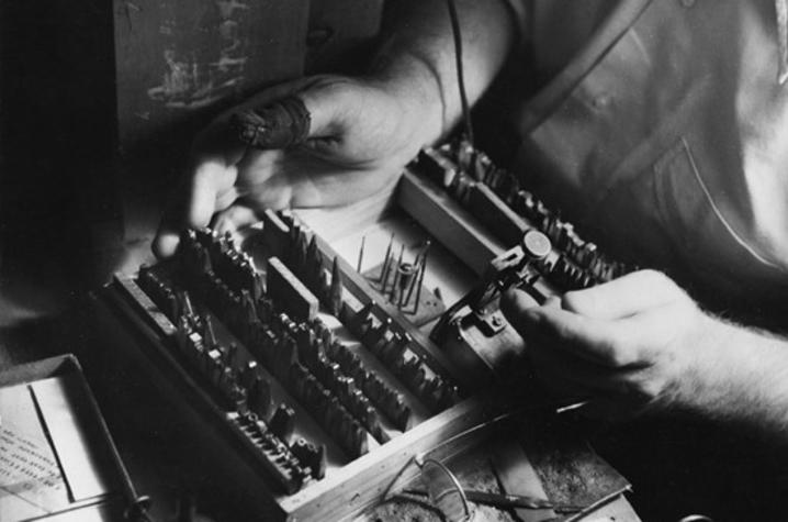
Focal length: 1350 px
How far away does the metal pin at (x=420, y=280) sit from the point where this was shot?
(a) 75 centimeters (b) 35 centimeters
Answer: a
Distance between the metal pin at (x=420, y=280) and the spot at pixel (x=566, y=393) please
(a) 27 centimeters (b) 17 centimeters (c) 10 centimeters (d) 43 centimeters
Answer: c
Can you tell how far the spot at pixel (x=104, y=170) is from the camera?
(a) 43 centimeters (b) 78 centimeters (c) 13 centimeters (d) 24 centimeters
Answer: b
Can you measure the spot at pixel (x=104, y=170) to the spot at pixel (x=577, y=320)?
(a) 17 centimeters (b) 49 centimeters (c) 29 centimeters (d) 84 centimeters
Answer: c
Tell me the distance between the camera and the spot at pixel (x=577, y=320).
(a) 127 centimeters (b) 36 centimeters (c) 240 centimeters (d) 68 centimeters
Answer: d
